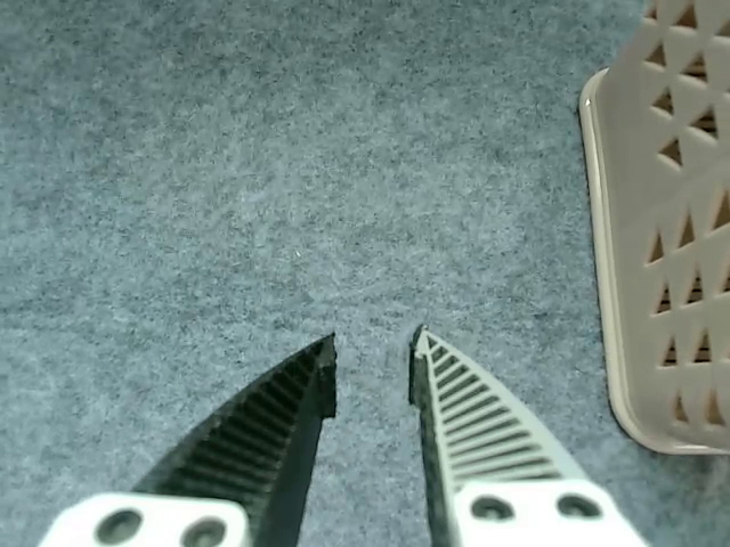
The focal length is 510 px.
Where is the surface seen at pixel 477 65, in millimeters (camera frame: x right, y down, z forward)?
(45, -84, 208)

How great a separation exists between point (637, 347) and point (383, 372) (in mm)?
82

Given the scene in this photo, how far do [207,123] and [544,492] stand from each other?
0.596ft

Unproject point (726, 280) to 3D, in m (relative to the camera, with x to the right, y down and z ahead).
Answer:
(0.085, 0.002, 0.122)

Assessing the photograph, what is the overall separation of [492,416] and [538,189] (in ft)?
0.400

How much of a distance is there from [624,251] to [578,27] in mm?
101

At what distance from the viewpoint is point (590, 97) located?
0.197 meters

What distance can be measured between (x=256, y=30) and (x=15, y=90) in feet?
0.332

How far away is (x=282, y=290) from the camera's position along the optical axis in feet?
0.614

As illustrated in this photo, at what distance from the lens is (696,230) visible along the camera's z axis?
13.3 centimetres

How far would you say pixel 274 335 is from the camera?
7.22 inches

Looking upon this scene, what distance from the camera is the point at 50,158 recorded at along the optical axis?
7.98 inches

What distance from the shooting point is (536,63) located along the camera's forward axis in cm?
20.7

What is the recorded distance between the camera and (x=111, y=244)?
0.193 metres

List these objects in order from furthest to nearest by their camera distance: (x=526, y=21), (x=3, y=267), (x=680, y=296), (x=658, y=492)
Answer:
(x=526, y=21), (x=3, y=267), (x=658, y=492), (x=680, y=296)

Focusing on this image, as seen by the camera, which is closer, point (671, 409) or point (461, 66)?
point (671, 409)

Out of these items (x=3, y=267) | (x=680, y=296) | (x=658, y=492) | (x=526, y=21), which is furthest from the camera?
(x=526, y=21)

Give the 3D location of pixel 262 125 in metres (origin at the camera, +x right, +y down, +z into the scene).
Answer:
(-0.040, -0.058, 0.204)

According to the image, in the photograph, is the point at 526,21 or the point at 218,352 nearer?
the point at 218,352

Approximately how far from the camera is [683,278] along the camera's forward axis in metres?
0.139

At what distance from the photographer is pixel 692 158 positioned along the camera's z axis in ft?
0.440
